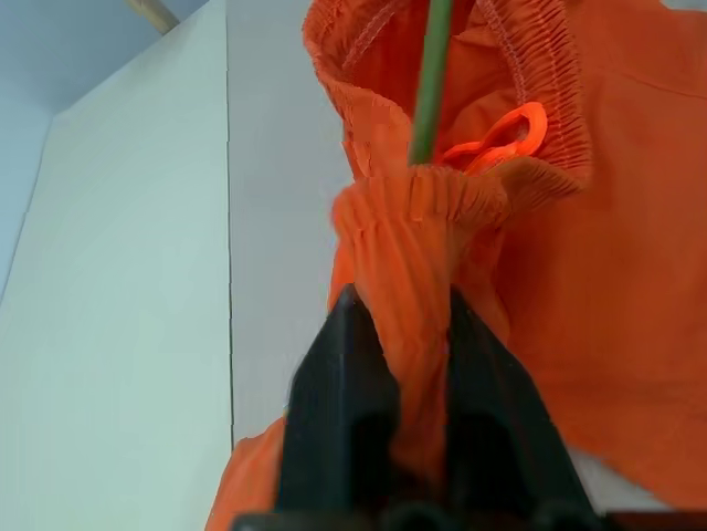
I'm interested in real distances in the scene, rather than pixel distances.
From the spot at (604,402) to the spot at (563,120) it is 13.0 cm.
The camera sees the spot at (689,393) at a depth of 17.5 cm.
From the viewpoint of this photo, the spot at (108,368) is 40.3 cm away.
